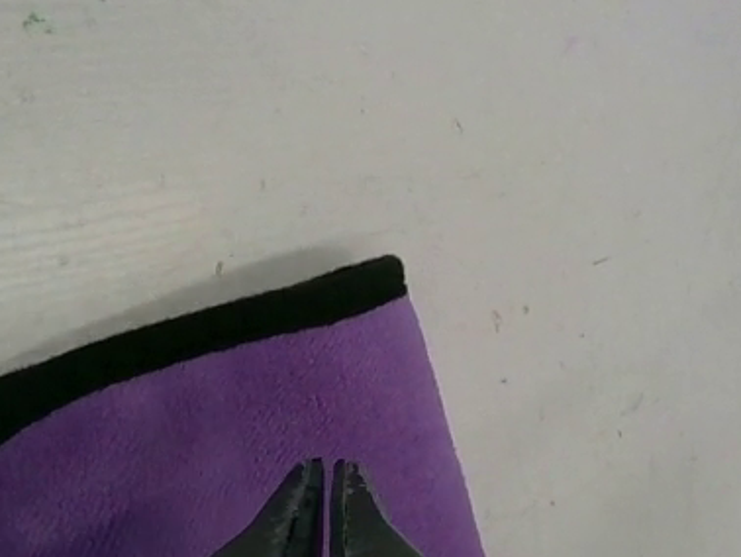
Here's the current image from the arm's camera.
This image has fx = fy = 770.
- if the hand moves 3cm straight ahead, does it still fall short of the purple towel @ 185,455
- No
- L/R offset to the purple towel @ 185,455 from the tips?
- Left by 3.6cm
